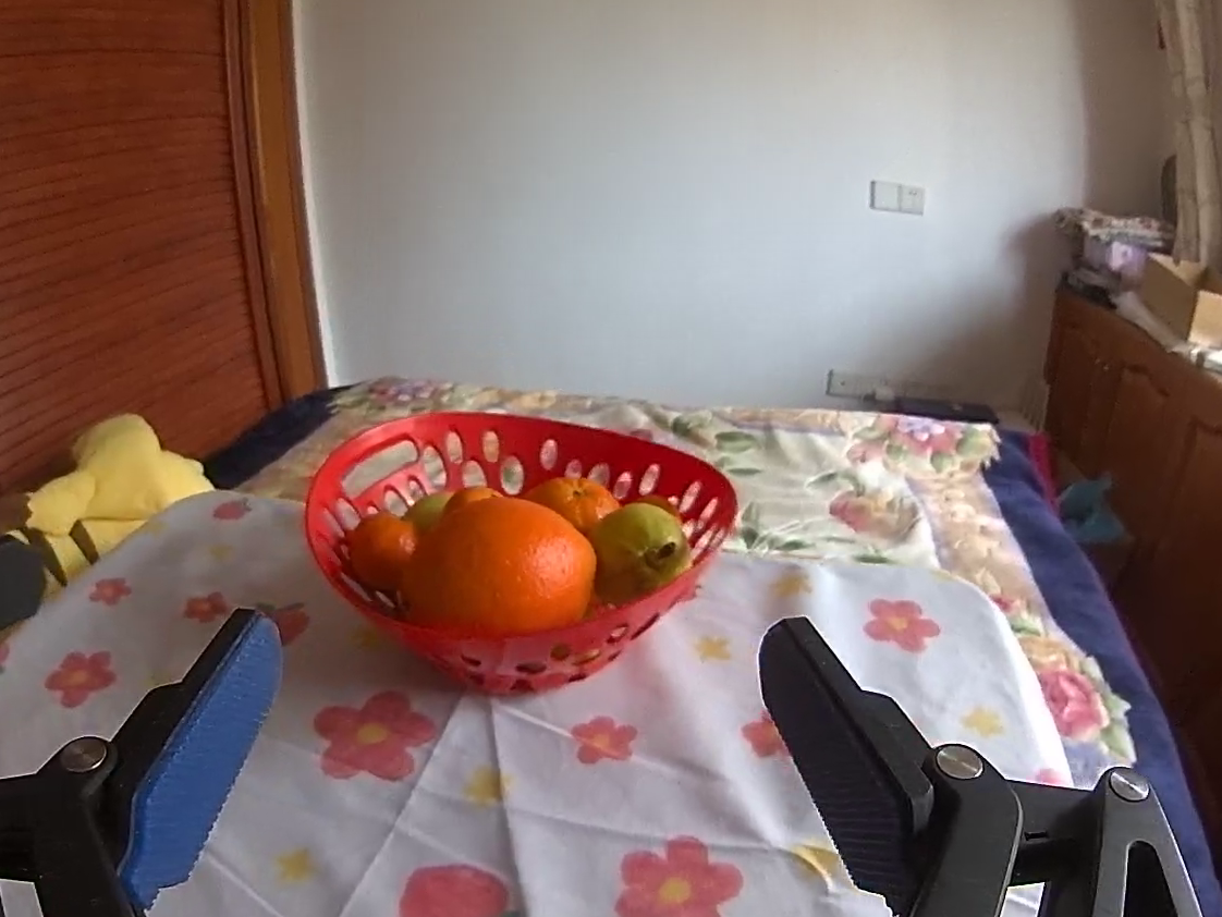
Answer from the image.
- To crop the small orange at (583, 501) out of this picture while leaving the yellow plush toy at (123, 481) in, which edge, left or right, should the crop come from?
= right
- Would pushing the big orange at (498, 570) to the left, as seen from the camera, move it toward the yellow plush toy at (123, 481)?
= yes
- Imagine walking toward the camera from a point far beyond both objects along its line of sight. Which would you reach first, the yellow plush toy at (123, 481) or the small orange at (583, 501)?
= the yellow plush toy
